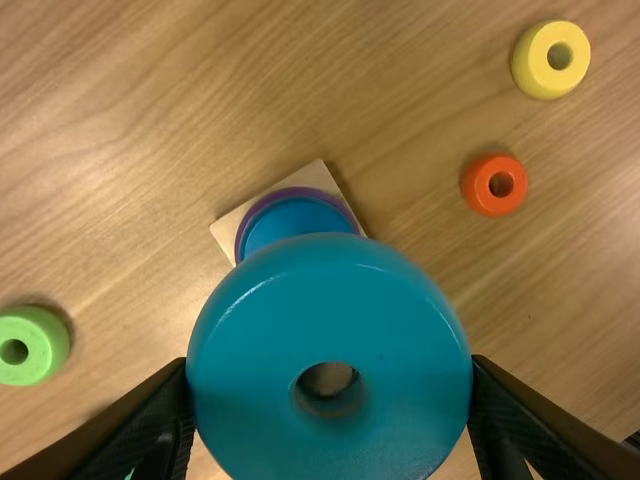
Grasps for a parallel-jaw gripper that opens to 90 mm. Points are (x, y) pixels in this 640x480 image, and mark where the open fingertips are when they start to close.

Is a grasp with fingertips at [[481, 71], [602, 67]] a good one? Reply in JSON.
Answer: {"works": true}

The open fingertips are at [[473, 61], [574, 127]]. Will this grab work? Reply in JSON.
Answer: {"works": false, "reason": "slips"}

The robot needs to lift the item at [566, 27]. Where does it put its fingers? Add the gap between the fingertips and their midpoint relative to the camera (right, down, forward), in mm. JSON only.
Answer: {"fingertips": [[525, 14], [557, 112]], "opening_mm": 70, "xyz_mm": [150, -119, 265]}

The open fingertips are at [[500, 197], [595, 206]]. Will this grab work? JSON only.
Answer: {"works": false, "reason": "finger_hits_object"}

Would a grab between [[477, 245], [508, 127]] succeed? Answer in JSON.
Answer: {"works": true}

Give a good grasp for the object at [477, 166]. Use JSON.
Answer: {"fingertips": [[485, 229], [491, 140]]}

